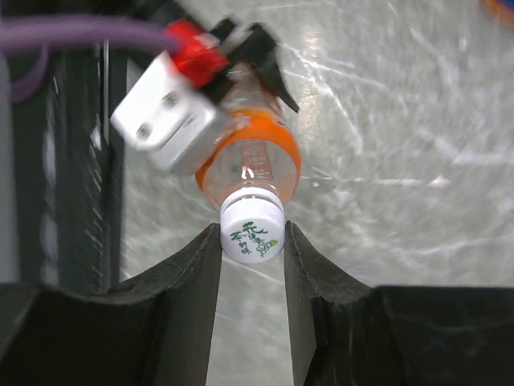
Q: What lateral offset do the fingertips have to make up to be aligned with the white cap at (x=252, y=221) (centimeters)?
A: right 0.1
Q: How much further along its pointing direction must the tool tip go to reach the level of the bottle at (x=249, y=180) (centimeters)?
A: 2.3
